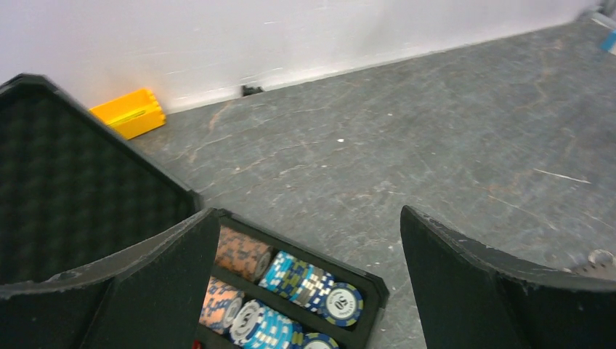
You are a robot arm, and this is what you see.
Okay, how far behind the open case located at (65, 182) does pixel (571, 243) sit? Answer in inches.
2.7in

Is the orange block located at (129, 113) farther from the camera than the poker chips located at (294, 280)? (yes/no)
Yes

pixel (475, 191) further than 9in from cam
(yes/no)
Yes

